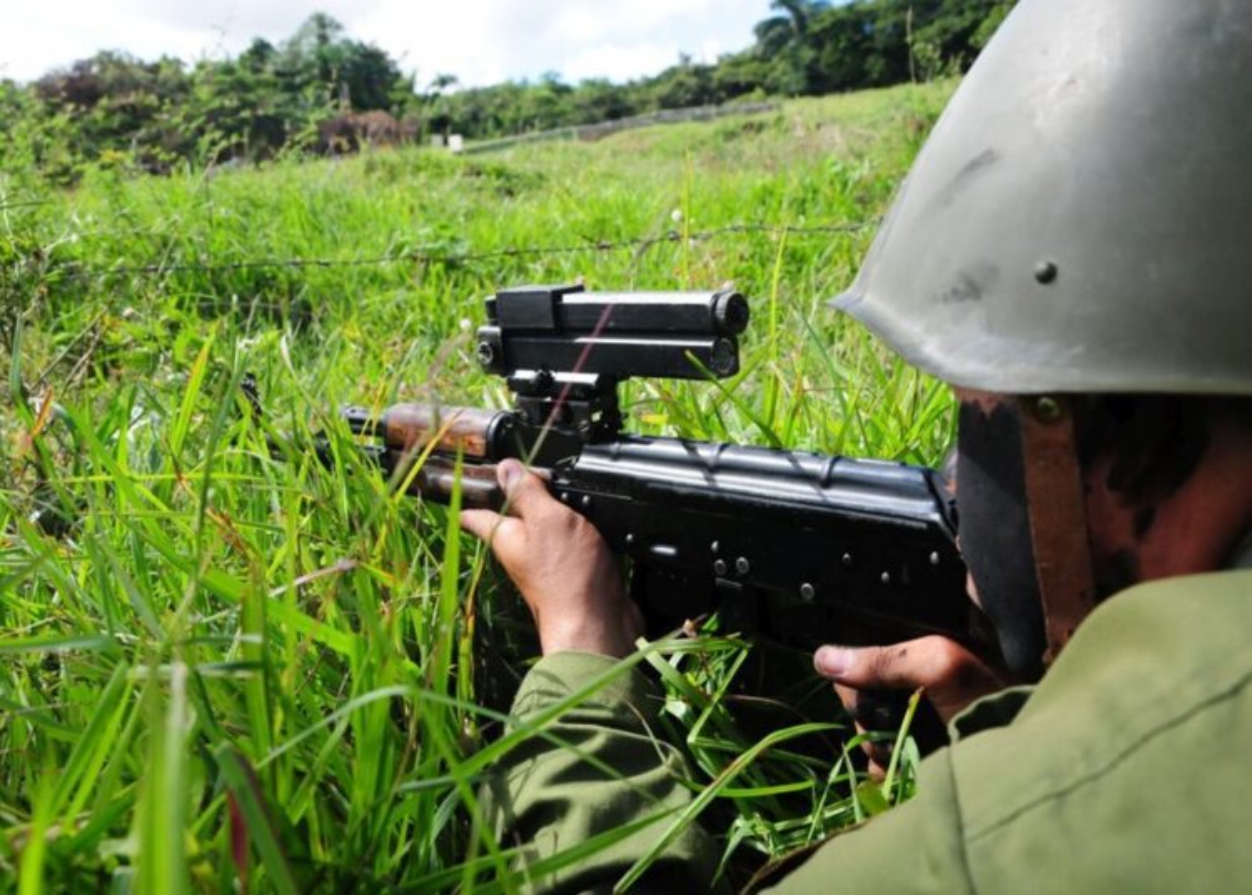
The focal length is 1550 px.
From the camera, how far is the assault rifle near <688, 491>?
[A] 928 millimetres
[B] 1988 millimetres
A
What's the distance to point <918, 683> from the camera position?
[A] 869 millimetres
[B] 1720 millimetres
[C] 6742 millimetres
[D] 3405 millimetres
A
distance camera point <1065, 493>
[A] 722 millimetres
[B] 4741 millimetres
[C] 1353 millimetres
[D] 2532 millimetres
A
Quick one: depth of point <728, 621>?
[A] 943 millimetres
[B] 1860 millimetres
[C] 3669 millimetres
A
Could you estimate how far point <678, 568> is from the camera?
[A] 583 millimetres
[B] 2581 millimetres
[C] 1572 millimetres
[D] 958 millimetres
D
What is the Euclidean distance between point <918, 683> and point <1065, 493>?
[A] 93 millimetres
[B] 23 millimetres
[C] 188 millimetres
[D] 46 millimetres
C
What's the as-the-crow-flies distance from the assault rifle near <688, 491> to point <678, 568>?
[A] 40 millimetres
[B] 81 millimetres
[C] 28 millimetres
[D] 57 millimetres
D
